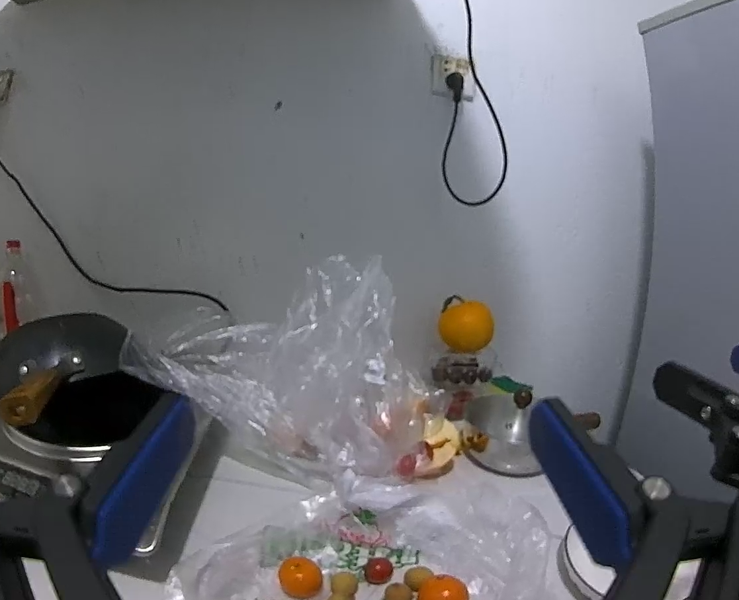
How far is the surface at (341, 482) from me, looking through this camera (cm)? 38.0 cm
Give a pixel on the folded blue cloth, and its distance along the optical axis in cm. folded blue cloth not found
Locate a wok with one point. (64, 370)
